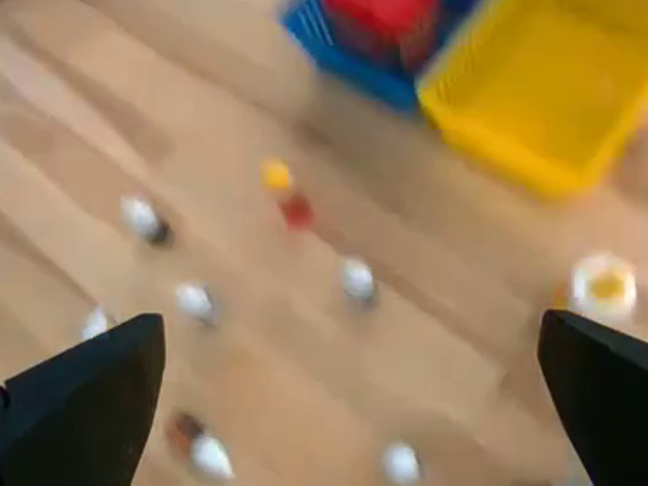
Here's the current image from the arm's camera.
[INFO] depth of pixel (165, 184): 42.8cm
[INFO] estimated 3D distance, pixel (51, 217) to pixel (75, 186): 3.1cm
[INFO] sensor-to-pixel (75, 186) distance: 44.4cm
